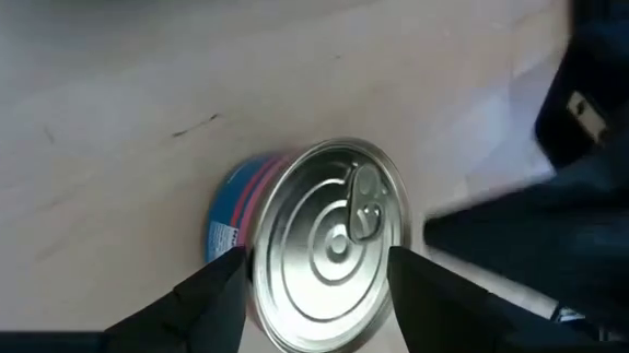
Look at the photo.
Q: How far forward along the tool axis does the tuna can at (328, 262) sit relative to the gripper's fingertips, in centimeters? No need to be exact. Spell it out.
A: Two centimetres
